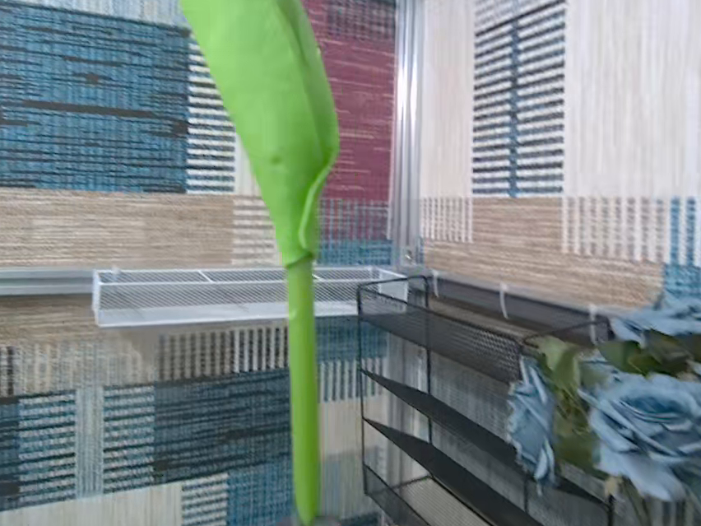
- The point at (140, 54) and the point at (373, 481): which of them is farther from the lens?
= point at (373, 481)
- Please report the distance between the lens and the point at (407, 134). Report lengths in m. Number only.
= 0.918
- So how far is the point at (97, 6) from the point at (407, 134) (m)? Number only.
= 0.494
- The point at (241, 224) from the point at (373, 481), distance (m)? Number only.
= 0.407
- What's the range from the camera to the point at (379, 12) (m)? Number only.
= 0.896
- Need to know how much deeper the point at (438, 514) is than the point at (97, 6). Report lengths in m. Number only.
= 0.172
